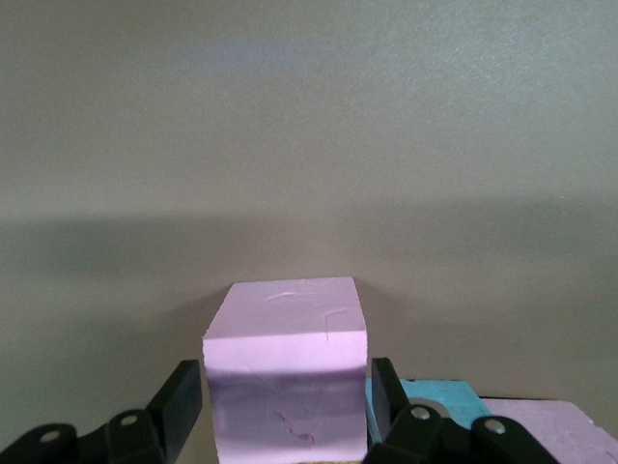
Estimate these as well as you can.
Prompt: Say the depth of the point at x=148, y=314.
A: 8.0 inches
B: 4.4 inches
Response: A: 8.0 inches

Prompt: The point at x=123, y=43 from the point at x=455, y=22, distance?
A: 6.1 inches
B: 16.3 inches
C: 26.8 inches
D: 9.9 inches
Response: A: 6.1 inches

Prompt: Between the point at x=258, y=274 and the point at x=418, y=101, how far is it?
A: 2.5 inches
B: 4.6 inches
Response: B: 4.6 inches

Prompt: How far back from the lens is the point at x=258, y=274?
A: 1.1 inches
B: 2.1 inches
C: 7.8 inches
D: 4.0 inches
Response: C: 7.8 inches

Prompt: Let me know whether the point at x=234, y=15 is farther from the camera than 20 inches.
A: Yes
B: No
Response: B: No

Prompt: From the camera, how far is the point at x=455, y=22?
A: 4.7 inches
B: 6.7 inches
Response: B: 6.7 inches

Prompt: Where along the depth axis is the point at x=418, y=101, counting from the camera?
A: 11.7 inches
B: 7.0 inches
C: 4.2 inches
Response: B: 7.0 inches

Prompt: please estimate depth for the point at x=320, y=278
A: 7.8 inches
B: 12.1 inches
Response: A: 7.8 inches

